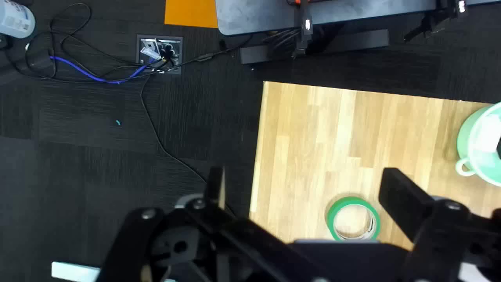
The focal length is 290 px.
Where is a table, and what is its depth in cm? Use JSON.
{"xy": [313, 129], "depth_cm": 58.6}
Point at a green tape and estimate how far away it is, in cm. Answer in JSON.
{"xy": [332, 217], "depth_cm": 57.6}
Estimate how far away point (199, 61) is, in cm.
134.2
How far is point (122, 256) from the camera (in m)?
0.087
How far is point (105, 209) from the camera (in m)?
1.476
